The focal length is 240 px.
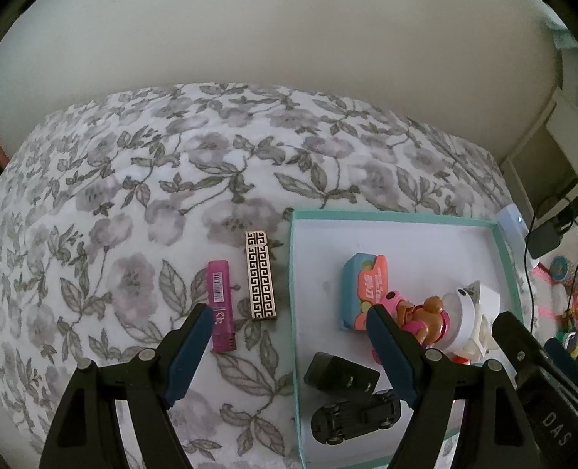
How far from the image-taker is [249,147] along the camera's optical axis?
0.29 metres

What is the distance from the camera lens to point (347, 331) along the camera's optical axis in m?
0.19

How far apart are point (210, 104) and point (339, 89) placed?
249mm

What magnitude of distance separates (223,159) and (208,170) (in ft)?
0.08

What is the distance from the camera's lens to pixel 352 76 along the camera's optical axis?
0.37 meters

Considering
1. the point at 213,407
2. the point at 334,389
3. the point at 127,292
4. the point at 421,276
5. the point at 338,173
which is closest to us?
the point at 334,389

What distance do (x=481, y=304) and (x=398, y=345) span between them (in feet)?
0.65

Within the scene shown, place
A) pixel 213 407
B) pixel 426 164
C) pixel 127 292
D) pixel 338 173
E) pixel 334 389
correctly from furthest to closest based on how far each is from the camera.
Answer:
pixel 426 164, pixel 338 173, pixel 127 292, pixel 213 407, pixel 334 389

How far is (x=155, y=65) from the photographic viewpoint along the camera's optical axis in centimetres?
35.3

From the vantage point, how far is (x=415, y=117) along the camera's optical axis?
1.364 feet

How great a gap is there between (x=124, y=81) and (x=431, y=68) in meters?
0.67

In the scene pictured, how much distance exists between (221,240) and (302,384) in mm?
153

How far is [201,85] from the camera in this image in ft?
1.22

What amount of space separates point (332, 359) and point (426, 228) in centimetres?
19.2

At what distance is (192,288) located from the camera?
202 mm

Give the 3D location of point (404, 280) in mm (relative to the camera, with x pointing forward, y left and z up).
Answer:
(219, -118, -46)

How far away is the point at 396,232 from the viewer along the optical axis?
0.24 m

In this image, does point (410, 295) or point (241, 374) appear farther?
point (410, 295)

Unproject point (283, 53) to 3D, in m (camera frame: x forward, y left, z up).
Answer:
(0.349, 0.009, 0.340)

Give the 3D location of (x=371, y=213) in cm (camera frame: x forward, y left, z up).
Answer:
(22.2, -8.0, 2.1)

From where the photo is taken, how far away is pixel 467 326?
0.15m

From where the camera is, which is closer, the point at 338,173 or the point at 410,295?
the point at 410,295
